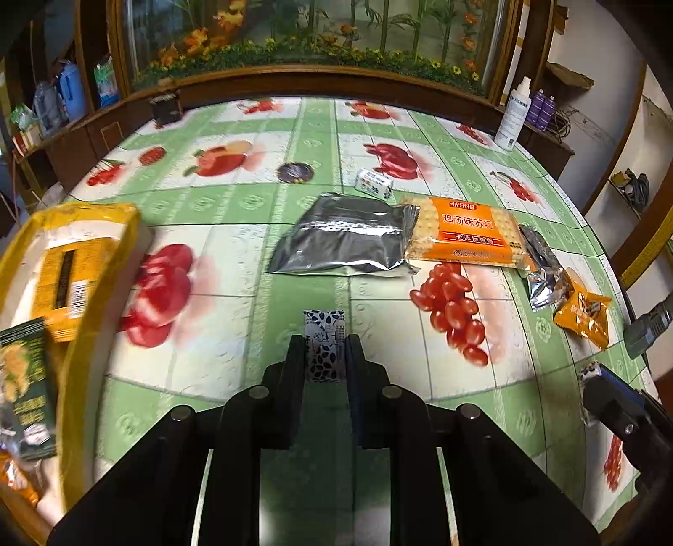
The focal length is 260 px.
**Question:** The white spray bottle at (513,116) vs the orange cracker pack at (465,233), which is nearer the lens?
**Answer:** orange cracker pack

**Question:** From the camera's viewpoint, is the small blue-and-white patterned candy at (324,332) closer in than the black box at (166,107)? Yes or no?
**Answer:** Yes.

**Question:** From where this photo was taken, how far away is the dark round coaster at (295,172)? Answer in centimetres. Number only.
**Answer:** 24.1

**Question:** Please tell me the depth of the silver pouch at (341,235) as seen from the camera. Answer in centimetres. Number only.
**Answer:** 16.5

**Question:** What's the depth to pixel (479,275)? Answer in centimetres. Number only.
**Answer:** 18.2

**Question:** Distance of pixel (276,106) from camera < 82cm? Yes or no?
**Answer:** Yes.

